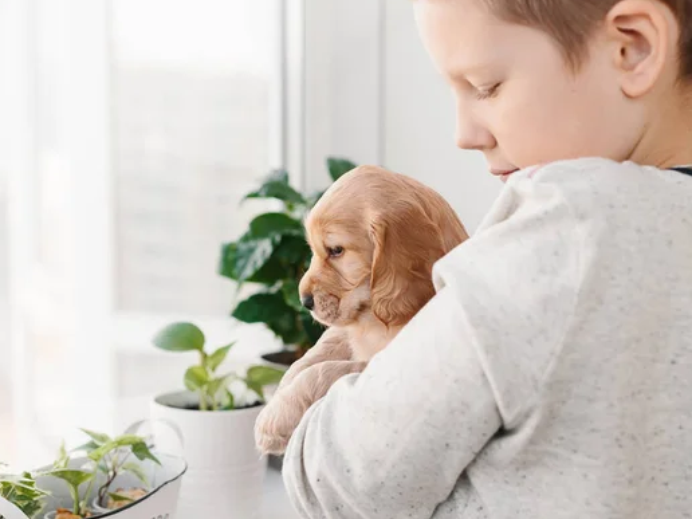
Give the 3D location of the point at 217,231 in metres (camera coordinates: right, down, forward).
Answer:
(-0.32, -0.07, 2.22)

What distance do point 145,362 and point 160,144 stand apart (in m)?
0.54

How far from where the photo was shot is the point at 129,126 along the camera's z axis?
7.07 feet

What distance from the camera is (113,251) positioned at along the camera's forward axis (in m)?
2.15

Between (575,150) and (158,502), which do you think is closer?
(575,150)

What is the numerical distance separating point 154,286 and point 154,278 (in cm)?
2

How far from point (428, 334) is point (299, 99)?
1494mm

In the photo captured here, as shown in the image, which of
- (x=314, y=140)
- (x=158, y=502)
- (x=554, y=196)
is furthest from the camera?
(x=314, y=140)

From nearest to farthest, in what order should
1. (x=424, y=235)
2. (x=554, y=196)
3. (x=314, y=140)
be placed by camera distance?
(x=554, y=196)
(x=424, y=235)
(x=314, y=140)

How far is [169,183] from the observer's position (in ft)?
7.23

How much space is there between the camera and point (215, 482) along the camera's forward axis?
1.24m

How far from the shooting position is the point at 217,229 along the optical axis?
2.22 metres

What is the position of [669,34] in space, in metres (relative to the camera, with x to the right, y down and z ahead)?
(0.21, -0.15, 0.59)

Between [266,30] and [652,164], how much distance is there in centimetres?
154

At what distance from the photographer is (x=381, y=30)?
5.98 feet

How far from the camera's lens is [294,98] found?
6.49 feet

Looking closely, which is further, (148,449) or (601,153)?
(148,449)

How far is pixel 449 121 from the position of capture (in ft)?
5.59

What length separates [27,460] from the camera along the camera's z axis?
1879 mm

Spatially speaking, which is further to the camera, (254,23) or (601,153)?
(254,23)

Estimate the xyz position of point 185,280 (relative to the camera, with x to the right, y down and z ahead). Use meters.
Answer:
(-0.41, 0.05, 2.25)

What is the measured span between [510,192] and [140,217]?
1.73 meters

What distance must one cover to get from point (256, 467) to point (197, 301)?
3.35 ft
